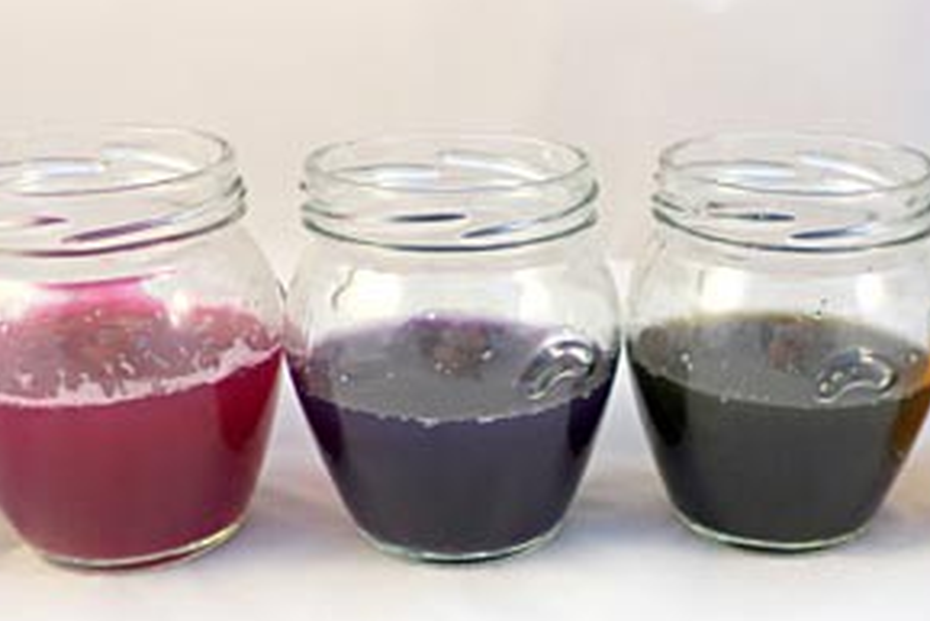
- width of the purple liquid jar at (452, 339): 3 in
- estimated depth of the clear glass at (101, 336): 22 in
